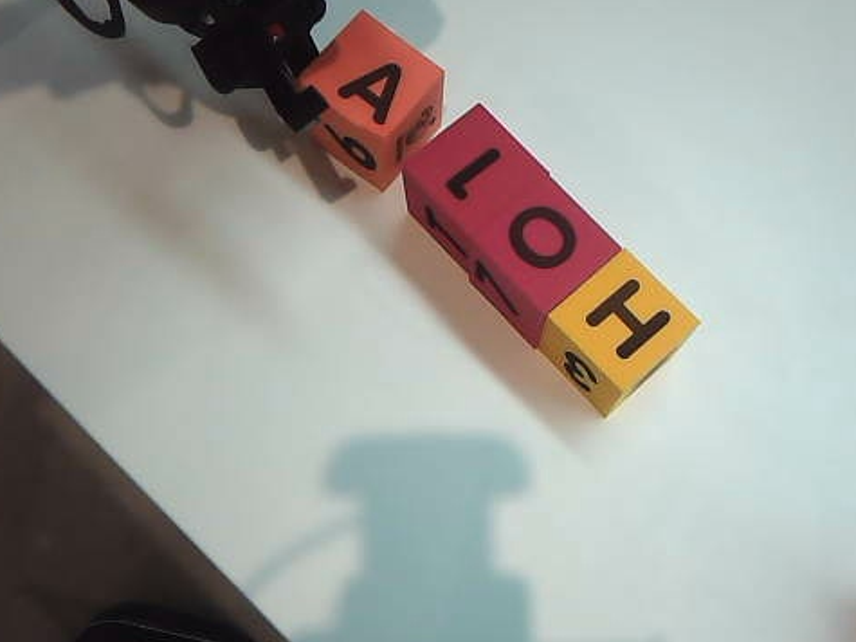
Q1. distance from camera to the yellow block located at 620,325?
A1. About 35.0 cm.

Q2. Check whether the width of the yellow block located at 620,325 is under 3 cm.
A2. No.

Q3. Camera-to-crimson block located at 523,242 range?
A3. About 35.8 cm.

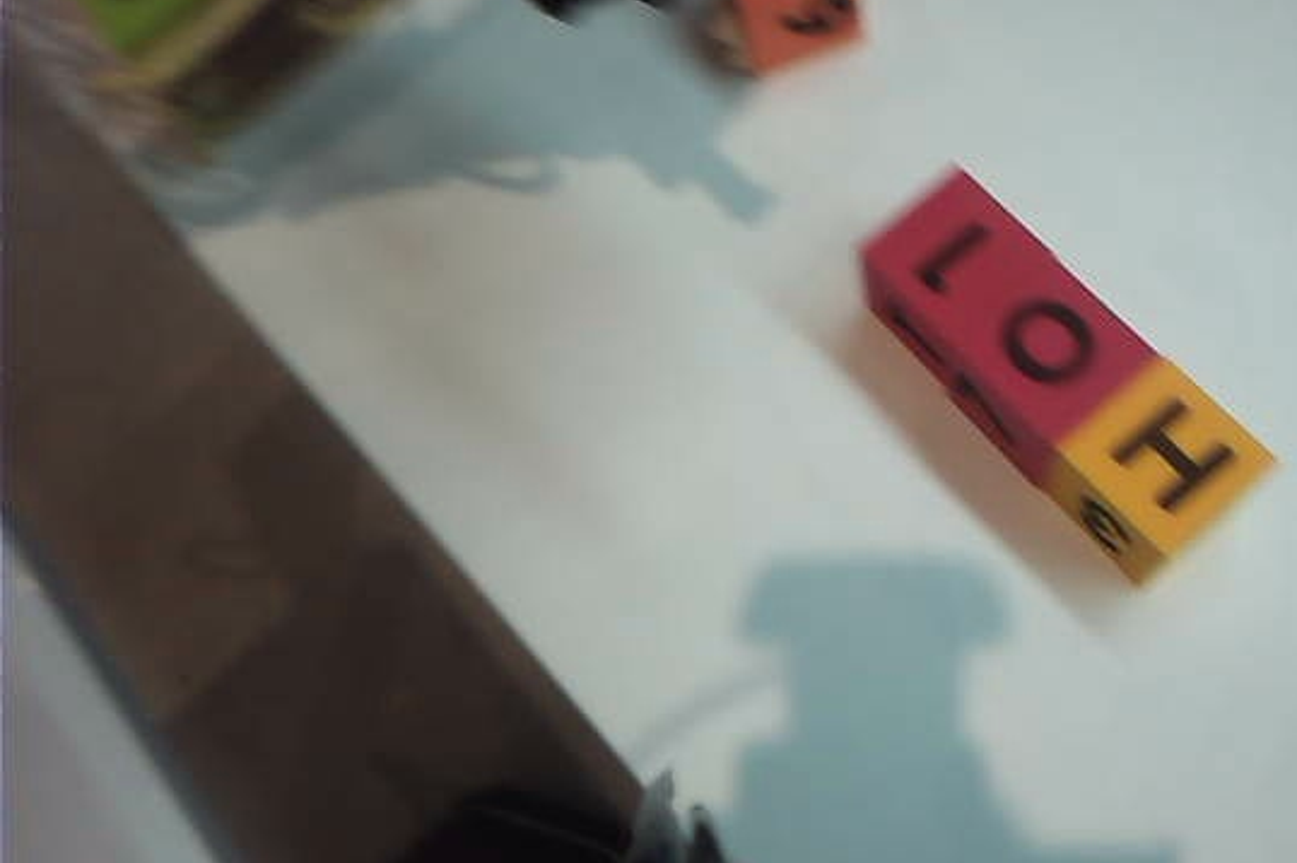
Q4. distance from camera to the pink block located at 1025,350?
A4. About 36.0 cm.

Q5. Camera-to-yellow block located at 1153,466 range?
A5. About 34.2 cm.

